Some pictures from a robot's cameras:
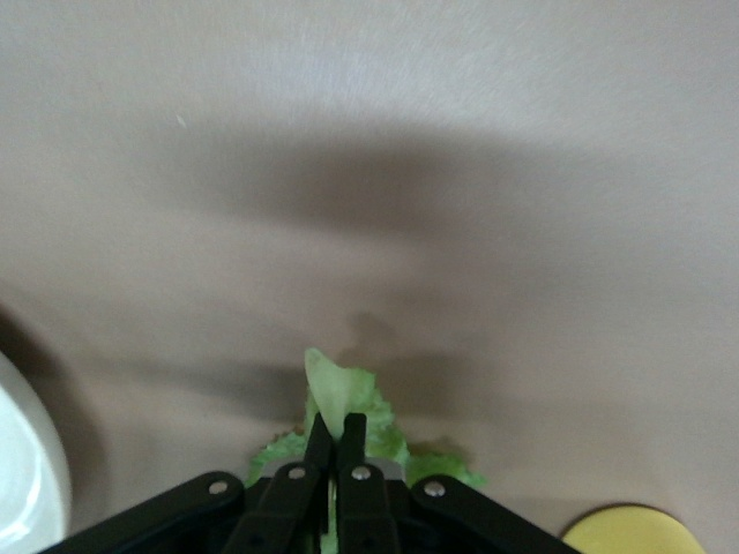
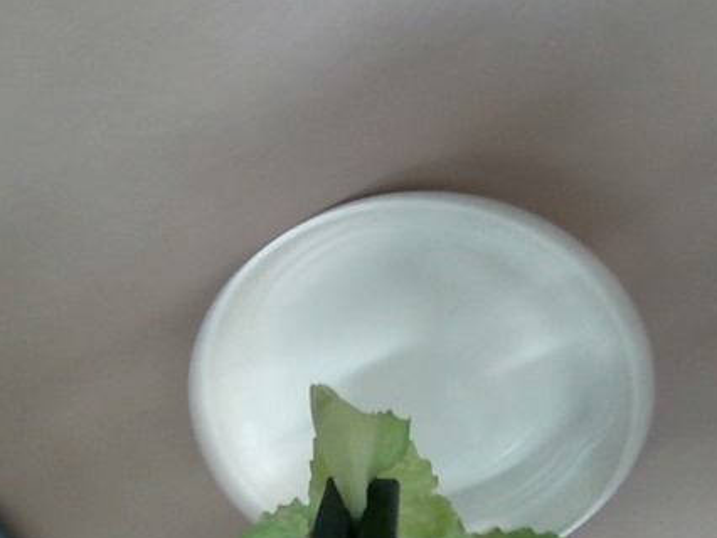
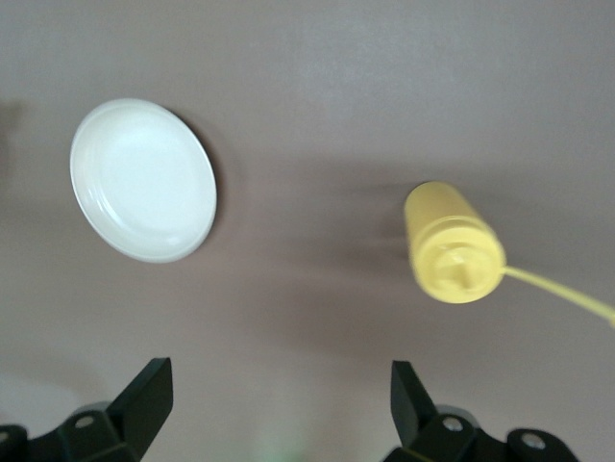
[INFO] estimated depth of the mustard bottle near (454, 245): 10.3 inches
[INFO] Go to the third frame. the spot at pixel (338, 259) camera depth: 18.3 inches
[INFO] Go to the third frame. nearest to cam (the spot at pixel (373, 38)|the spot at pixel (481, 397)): the spot at pixel (373, 38)
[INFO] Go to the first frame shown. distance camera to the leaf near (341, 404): 6.1 inches
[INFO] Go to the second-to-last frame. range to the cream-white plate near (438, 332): 11.8 inches
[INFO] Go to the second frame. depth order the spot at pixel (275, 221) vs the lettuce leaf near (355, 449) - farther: the spot at pixel (275, 221)
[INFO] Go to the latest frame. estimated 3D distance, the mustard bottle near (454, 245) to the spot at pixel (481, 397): 13.1 inches
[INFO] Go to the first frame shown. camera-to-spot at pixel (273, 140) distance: 6.3 inches
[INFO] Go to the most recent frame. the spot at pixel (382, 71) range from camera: 15.2 inches
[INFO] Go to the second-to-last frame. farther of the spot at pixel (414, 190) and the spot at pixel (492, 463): the spot at pixel (492, 463)
